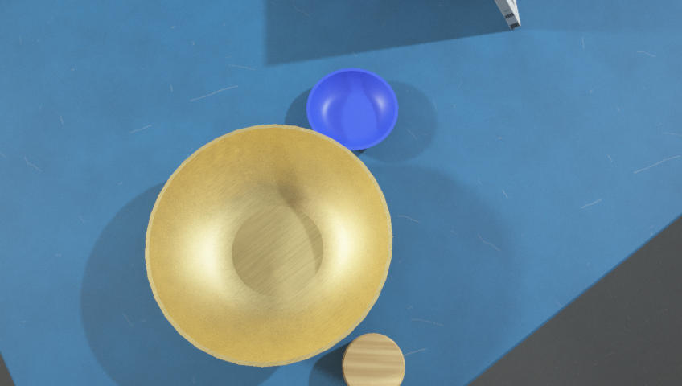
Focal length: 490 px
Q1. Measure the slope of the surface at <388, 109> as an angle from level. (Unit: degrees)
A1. 51 deg

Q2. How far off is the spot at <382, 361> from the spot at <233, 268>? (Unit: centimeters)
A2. 14.6 centimeters

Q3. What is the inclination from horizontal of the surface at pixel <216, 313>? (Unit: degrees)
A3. 46 deg

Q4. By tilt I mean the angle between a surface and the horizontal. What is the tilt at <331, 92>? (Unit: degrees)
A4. 41 deg

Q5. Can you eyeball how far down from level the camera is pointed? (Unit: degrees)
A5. 72 deg

